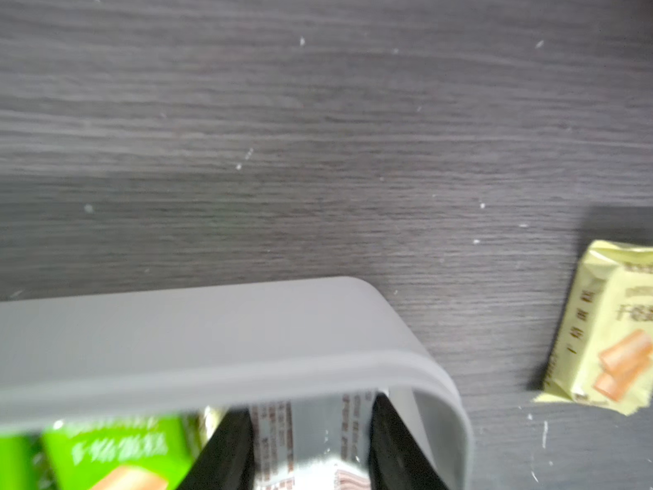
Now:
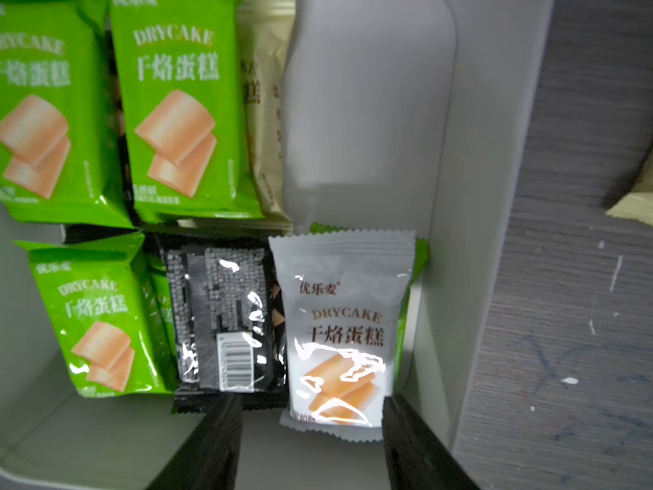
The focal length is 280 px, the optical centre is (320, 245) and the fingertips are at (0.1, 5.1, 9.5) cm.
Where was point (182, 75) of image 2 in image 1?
[126, 453]
